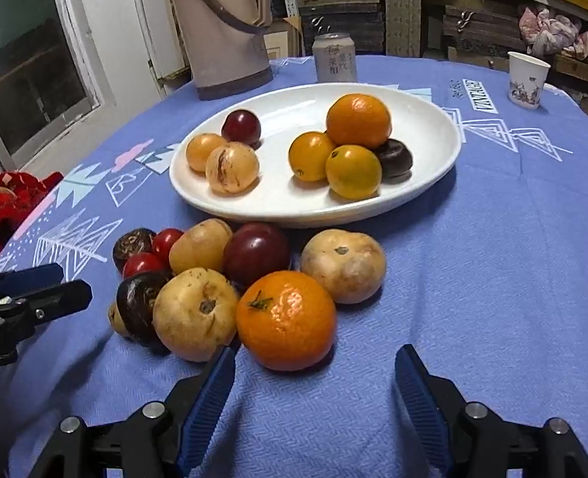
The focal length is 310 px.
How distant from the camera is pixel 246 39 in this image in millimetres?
468

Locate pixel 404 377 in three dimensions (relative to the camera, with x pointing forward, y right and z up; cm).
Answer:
(10.1, 4.2, -5.2)

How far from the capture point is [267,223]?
17.5cm

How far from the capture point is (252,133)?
0.931 ft

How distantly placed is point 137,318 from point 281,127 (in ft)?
0.852

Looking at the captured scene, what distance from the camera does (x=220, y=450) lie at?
0.114 metres

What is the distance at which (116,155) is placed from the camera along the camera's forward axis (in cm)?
43.0

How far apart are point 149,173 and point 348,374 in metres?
0.326

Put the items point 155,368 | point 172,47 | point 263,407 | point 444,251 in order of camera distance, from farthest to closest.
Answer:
point 172,47 → point 444,251 → point 155,368 → point 263,407

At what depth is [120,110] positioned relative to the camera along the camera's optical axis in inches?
49.29

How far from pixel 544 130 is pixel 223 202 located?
40.9cm

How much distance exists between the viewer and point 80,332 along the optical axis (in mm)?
179

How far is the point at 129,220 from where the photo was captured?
27.1 centimetres

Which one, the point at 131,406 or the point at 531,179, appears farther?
the point at 531,179

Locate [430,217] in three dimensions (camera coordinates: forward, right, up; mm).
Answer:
(199, 96, 17)

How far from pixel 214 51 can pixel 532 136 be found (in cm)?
52.2

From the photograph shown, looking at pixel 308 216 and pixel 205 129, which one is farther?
pixel 205 129

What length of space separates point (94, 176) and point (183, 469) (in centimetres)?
46.6

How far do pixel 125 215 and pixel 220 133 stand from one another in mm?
134

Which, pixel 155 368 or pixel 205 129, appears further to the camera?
pixel 205 129

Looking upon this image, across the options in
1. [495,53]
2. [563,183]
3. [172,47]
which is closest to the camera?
[563,183]

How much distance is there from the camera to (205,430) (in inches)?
3.10

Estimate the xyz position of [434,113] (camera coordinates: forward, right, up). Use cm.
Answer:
(25.6, 13.4, 12.7)
